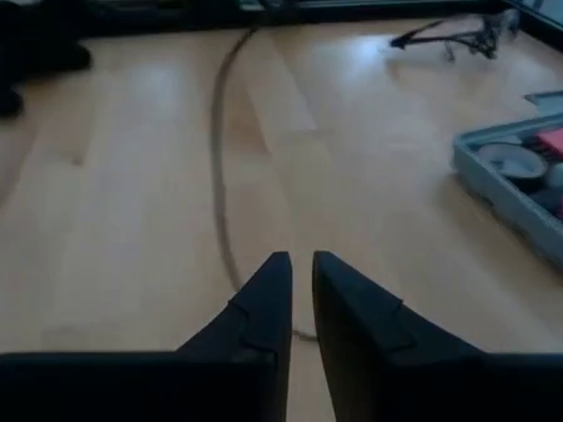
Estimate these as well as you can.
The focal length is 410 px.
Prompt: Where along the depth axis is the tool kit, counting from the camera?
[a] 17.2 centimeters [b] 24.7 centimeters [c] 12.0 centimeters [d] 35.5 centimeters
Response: [b]

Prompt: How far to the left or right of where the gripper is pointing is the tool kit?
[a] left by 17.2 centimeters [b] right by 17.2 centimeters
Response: [b]

